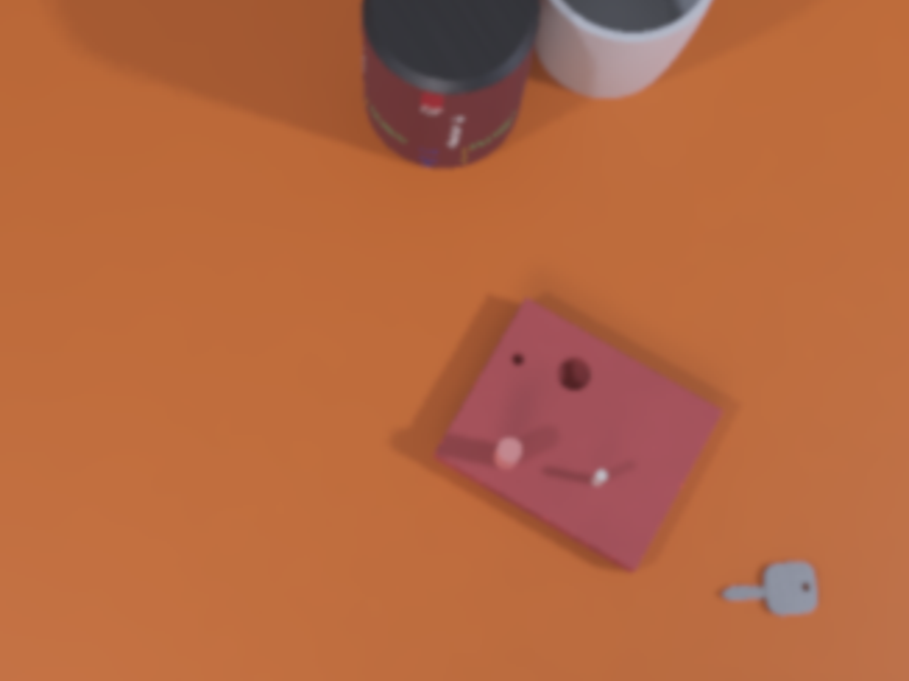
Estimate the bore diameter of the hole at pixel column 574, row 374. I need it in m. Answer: 0.015 m
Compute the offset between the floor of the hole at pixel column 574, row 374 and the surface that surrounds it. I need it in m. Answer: 0.010 m
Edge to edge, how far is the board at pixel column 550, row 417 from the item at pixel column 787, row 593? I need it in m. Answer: 0.040 m
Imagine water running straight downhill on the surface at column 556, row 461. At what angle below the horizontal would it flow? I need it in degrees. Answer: 0°
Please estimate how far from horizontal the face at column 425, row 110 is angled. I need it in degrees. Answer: 90°
